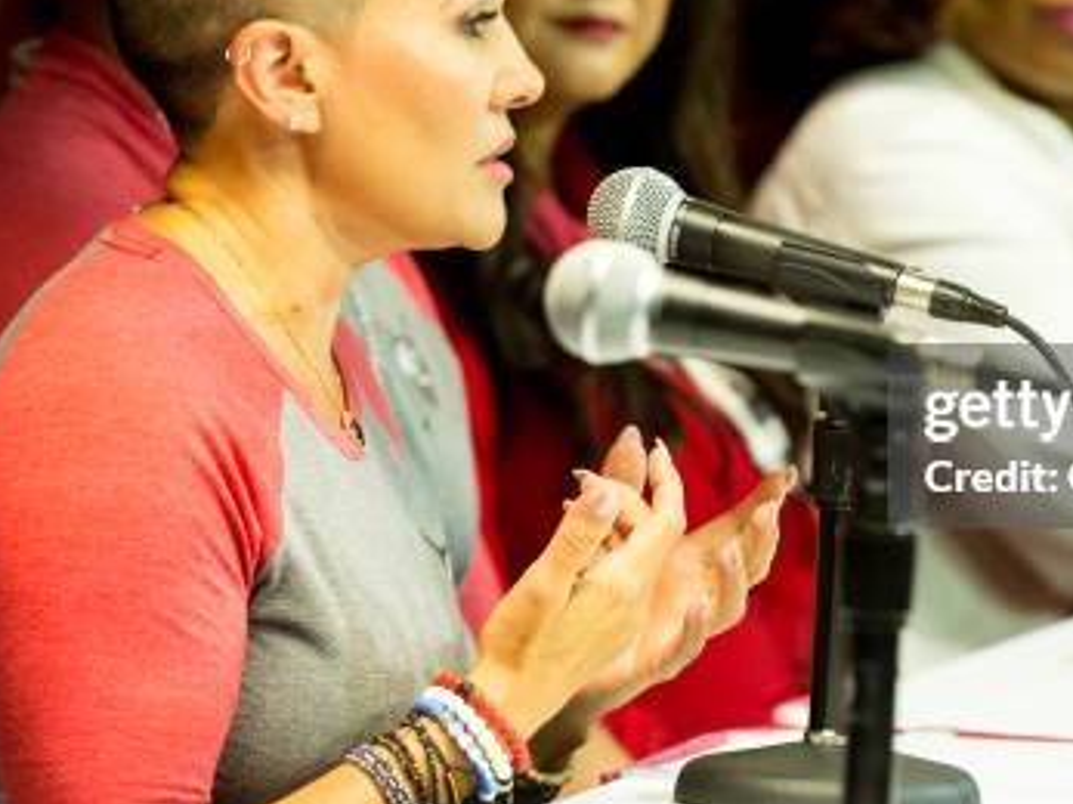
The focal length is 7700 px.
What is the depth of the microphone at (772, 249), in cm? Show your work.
Edges: (608, 175), (1004, 325)
Physical size across the view ≈ 14.8 cm
Size in pixels = √((1004 - 608)² + (325 - 175)²) = 423 px
Depth = focal length × physical size / size in pixels = 7700 × 14.8 / 423 = 269.4 cm
